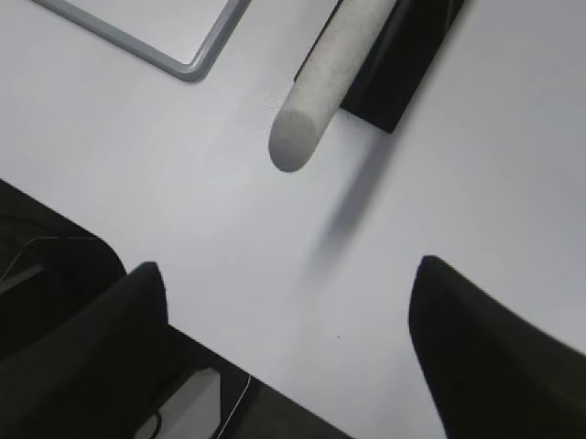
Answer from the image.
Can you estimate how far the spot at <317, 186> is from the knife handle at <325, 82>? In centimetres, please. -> Around 14.5 centimetres.
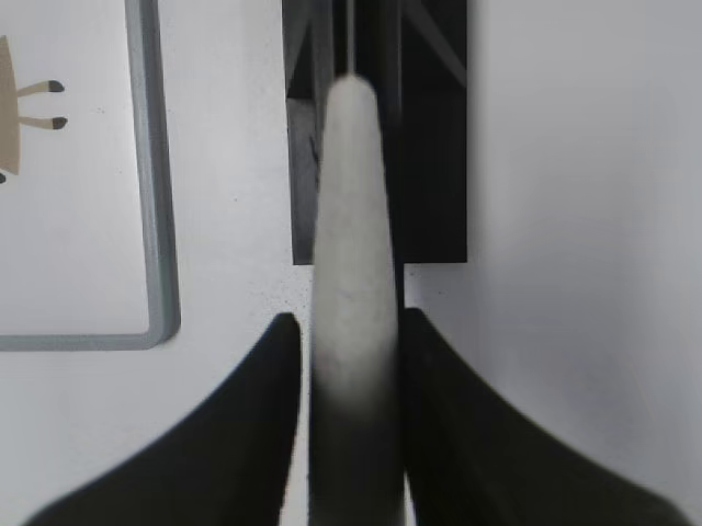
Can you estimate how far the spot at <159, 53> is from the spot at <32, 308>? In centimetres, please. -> Around 13.2 centimetres.
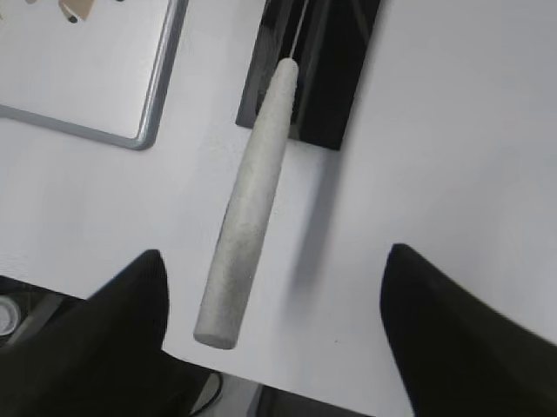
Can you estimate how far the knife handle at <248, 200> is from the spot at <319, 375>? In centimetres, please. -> Around 20.3 centimetres.
